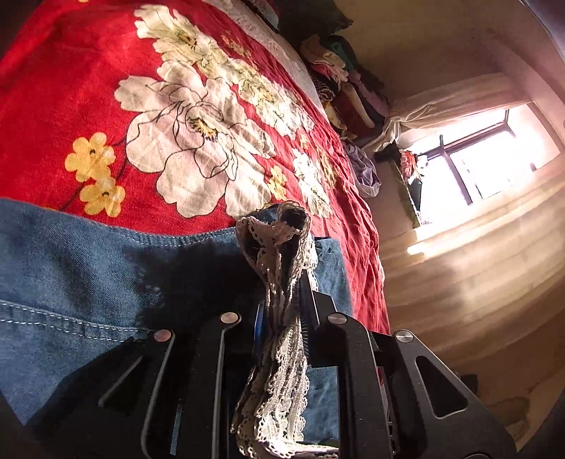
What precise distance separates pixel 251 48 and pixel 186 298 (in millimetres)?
517

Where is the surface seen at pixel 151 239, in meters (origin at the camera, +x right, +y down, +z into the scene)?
(-0.064, 0.008, 0.093)

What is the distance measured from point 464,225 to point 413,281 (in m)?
0.57

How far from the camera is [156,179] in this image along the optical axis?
0.360 ft

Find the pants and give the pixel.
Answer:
(71, 282)

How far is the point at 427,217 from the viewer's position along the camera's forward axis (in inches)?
68.53

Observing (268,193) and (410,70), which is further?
(410,70)

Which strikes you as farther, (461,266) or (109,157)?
(461,266)

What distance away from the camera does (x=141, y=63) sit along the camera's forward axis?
10.8cm

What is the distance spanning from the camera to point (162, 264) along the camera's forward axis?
3.69 inches

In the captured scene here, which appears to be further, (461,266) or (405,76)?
(405,76)

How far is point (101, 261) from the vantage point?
0.07m

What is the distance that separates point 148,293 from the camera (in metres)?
0.08

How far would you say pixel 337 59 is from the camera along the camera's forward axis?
1.29 meters

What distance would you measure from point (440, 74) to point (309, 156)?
2312 millimetres

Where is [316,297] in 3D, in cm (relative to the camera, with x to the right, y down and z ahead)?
(1.6, 3.5, 9.8)

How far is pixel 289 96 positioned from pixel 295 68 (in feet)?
1.89

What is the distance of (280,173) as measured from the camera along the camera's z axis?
9.27 inches
